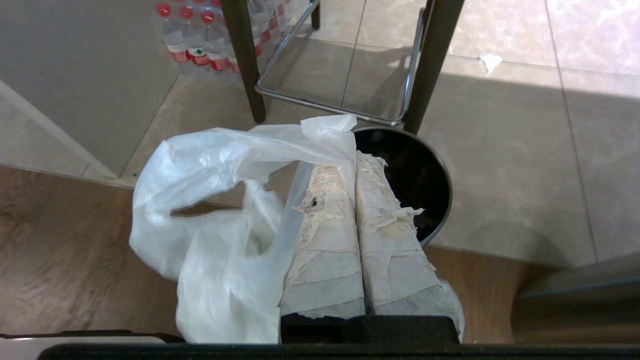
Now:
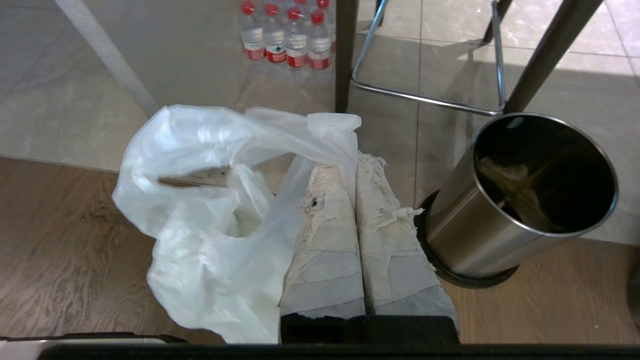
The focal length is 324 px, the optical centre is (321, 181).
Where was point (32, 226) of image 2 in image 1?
out of view
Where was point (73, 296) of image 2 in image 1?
out of view
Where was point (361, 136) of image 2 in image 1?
hidden
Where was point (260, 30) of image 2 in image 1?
[179, 32]
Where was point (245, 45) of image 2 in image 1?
[168, 47]
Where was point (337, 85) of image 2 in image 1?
[247, 90]
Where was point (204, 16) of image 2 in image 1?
[104, 19]
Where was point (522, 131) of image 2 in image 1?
[386, 145]
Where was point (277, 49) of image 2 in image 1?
[198, 51]
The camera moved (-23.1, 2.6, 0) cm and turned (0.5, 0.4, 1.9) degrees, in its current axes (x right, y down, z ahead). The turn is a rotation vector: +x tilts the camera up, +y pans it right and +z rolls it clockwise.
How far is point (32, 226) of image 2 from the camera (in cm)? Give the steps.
In image 1: out of view, so can't triangulate
Depth: about 75.4 cm
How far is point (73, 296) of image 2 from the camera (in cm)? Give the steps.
In image 1: out of view, so can't triangulate
Depth: about 67.5 cm
